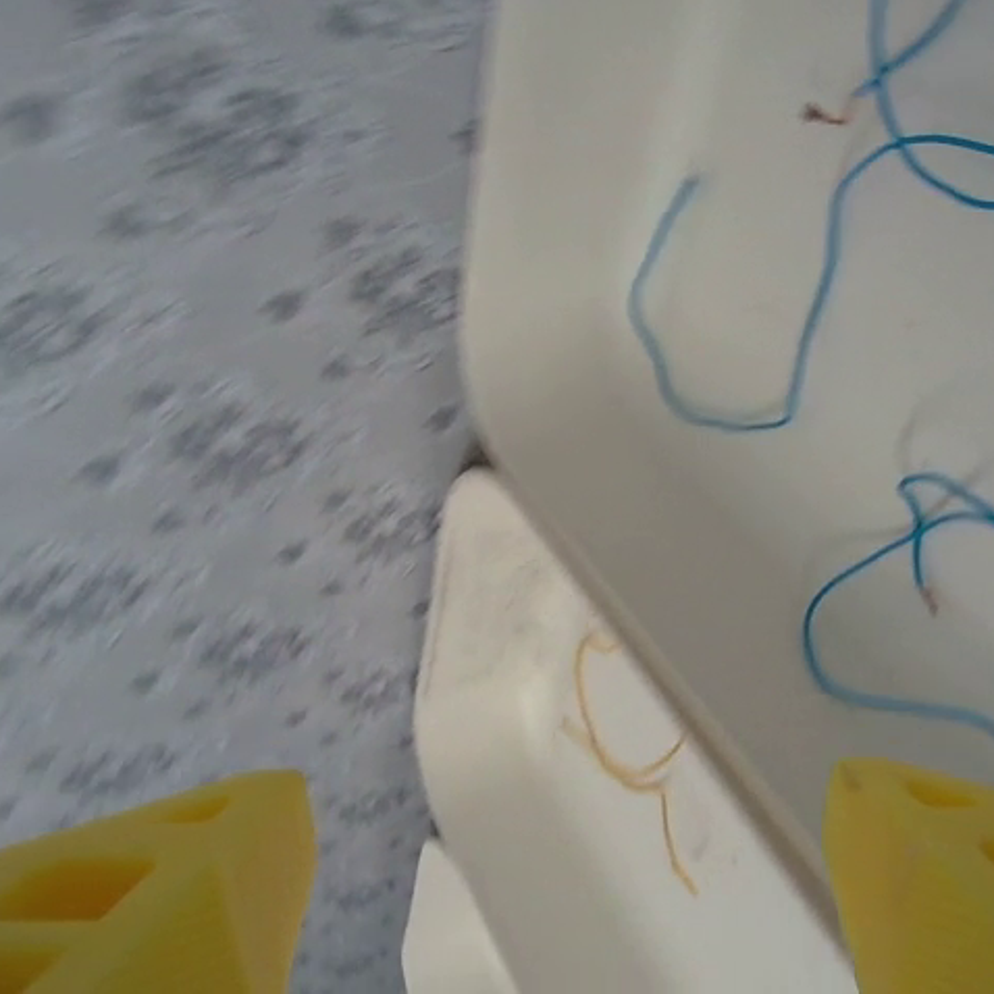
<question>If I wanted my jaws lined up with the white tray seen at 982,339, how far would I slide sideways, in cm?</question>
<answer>11.1 cm to the right, more or less.</answer>
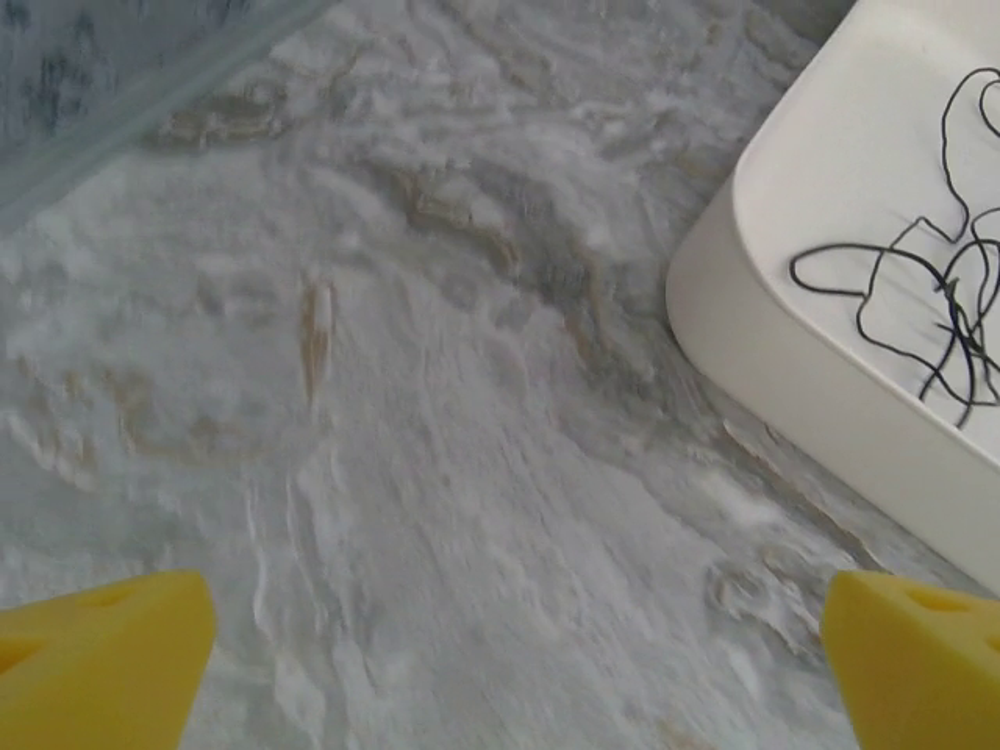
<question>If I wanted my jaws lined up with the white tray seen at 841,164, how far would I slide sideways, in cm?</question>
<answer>18.7 cm to the right, more or less.</answer>
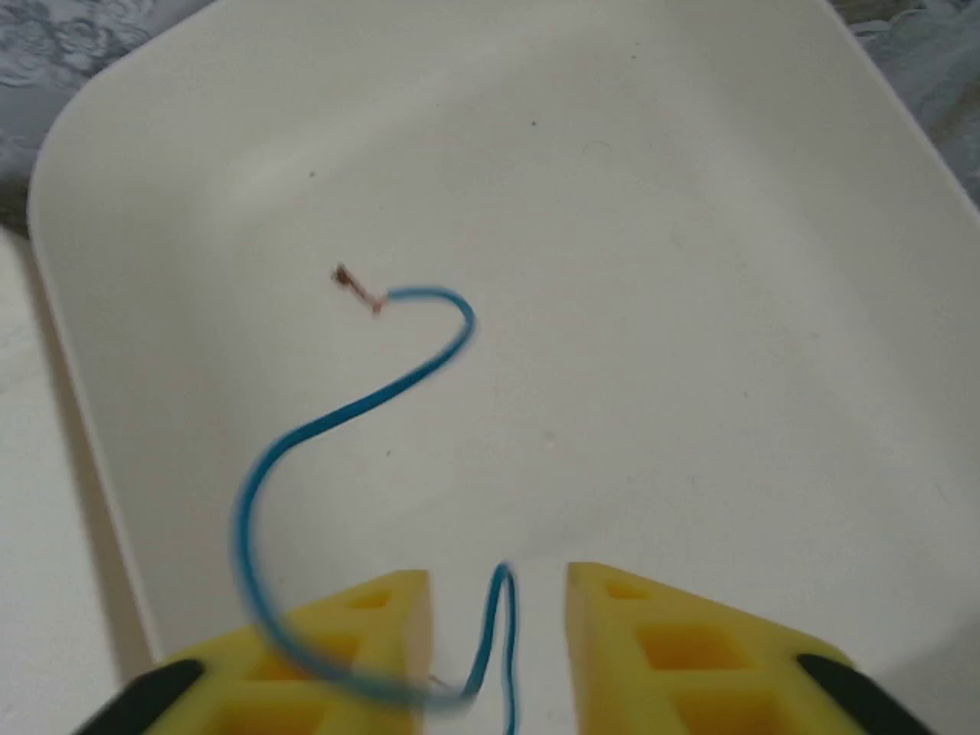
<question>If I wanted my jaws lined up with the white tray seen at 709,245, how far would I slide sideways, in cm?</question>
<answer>8.4 cm to the right, more or less.</answer>
